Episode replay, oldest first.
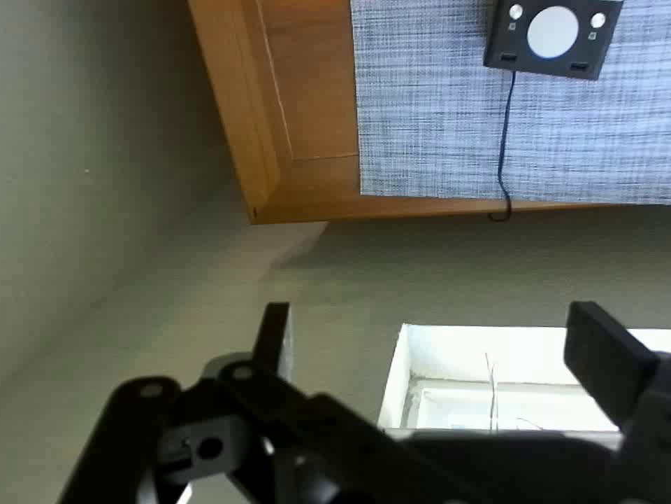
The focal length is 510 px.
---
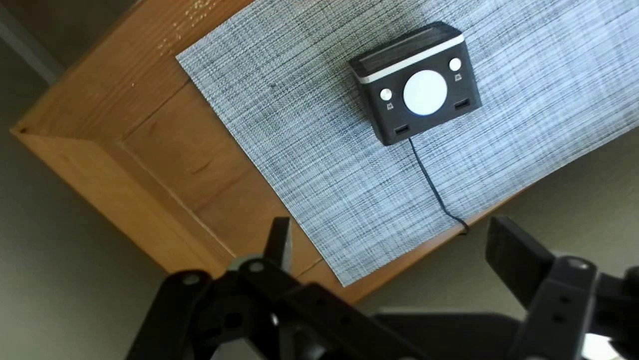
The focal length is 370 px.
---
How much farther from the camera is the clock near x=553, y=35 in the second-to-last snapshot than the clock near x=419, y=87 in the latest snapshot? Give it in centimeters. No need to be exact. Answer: 10
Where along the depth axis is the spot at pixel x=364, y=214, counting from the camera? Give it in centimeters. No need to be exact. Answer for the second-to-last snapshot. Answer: 65
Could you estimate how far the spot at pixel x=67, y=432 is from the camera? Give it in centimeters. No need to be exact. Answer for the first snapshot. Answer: 55
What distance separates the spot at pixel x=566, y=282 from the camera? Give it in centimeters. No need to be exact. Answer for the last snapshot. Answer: 10
